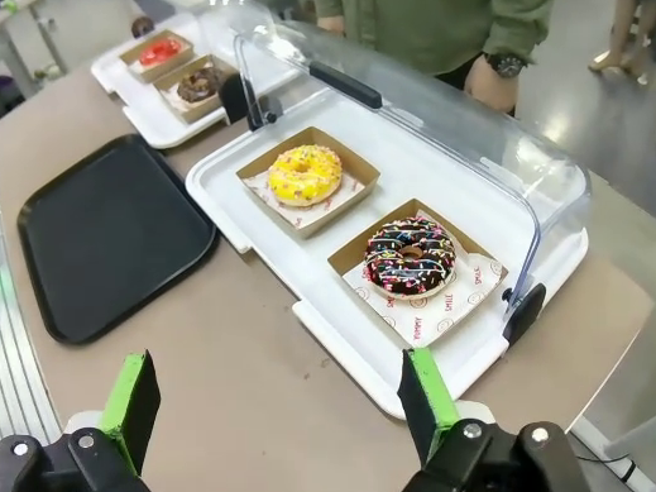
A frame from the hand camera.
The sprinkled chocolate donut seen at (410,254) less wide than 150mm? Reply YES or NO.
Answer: YES
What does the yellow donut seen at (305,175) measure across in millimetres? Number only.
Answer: 88
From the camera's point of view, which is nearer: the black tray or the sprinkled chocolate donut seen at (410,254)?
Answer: sprinkled chocolate donut
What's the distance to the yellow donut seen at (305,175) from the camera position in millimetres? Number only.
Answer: 545
